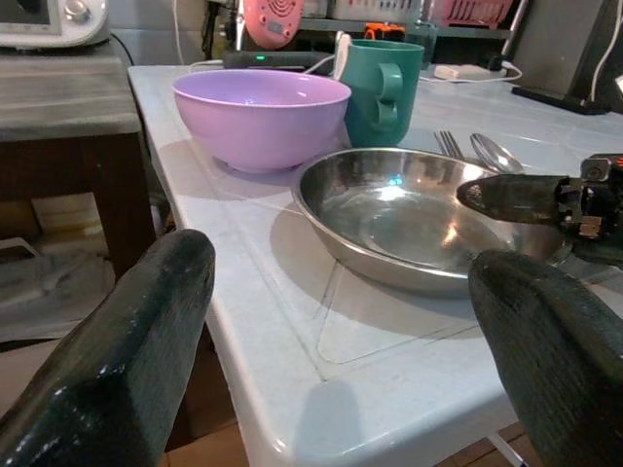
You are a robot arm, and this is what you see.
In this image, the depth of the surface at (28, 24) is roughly 649 mm.
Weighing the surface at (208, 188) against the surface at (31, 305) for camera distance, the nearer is the surface at (208, 188).
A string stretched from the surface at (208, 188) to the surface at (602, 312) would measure 274 mm.
